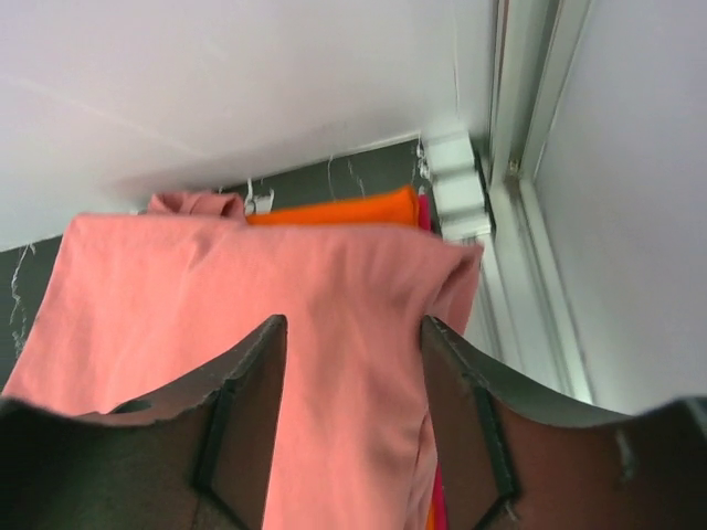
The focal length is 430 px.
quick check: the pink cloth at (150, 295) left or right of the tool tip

Going by the photo, left.

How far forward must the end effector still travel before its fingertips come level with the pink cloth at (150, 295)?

It's 5.1cm.

